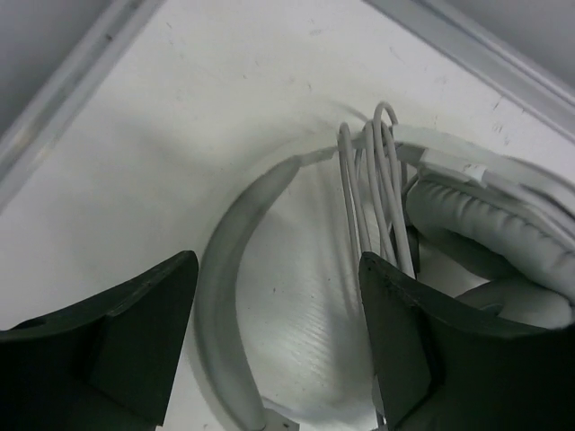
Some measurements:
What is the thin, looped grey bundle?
It looks like a bundled cable.
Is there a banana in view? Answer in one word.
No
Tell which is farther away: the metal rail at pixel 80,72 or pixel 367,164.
metal rail at pixel 80,72
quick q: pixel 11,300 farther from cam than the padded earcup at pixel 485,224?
yes
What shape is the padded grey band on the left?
It is curved like an arc.
